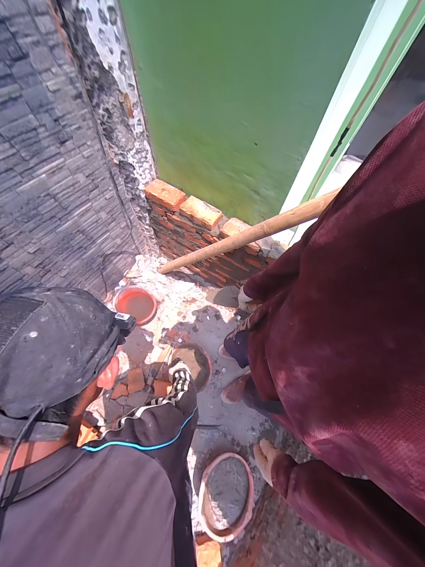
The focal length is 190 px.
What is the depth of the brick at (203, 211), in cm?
93.6
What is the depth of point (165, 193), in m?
0.958
